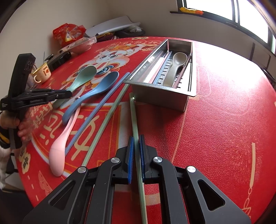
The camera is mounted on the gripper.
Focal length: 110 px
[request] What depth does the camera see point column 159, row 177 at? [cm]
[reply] 6.3
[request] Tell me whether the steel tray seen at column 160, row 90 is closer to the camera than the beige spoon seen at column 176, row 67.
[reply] Yes.
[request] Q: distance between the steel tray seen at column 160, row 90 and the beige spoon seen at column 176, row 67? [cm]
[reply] 10.2
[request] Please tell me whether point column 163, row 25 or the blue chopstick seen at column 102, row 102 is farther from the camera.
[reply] point column 163, row 25
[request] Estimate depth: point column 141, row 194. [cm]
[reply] 8.8
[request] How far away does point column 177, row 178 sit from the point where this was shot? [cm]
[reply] 6.2
